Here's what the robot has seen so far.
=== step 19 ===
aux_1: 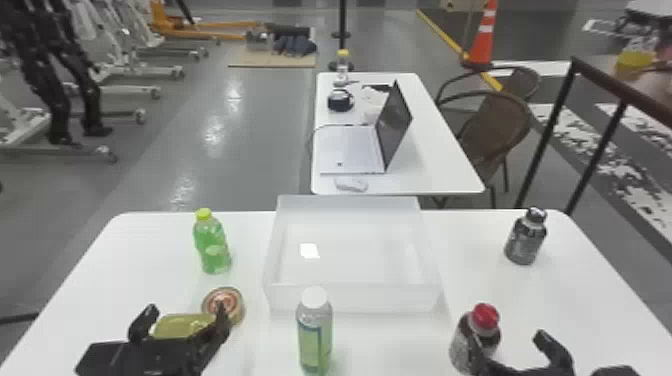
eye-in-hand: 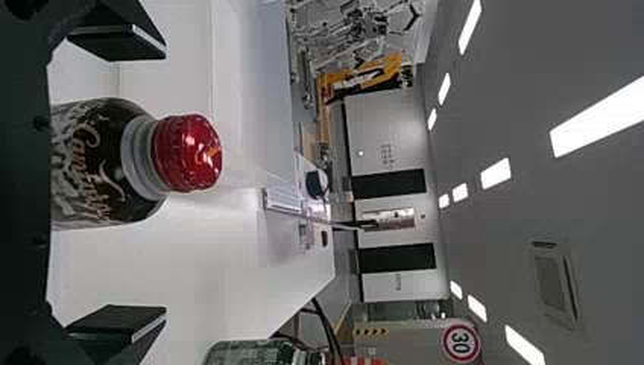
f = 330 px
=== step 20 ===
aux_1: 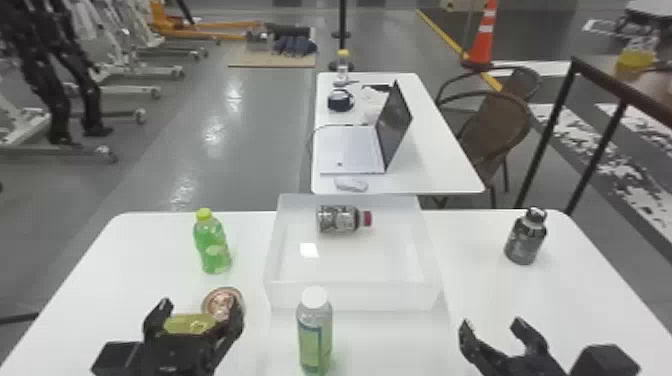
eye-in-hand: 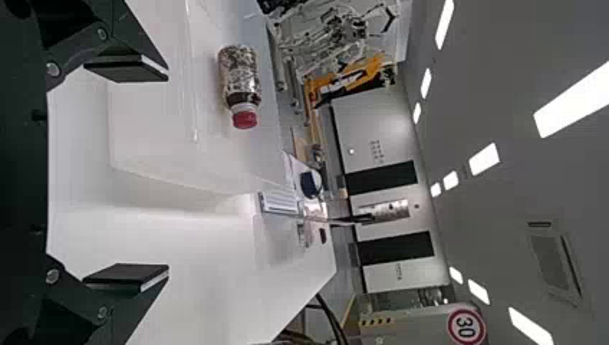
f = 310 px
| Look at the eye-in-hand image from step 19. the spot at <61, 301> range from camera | 8.6 inches |
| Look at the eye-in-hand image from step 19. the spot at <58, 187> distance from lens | 5.3 inches |
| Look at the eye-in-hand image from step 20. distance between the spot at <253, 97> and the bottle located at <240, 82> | 1.1 inches |
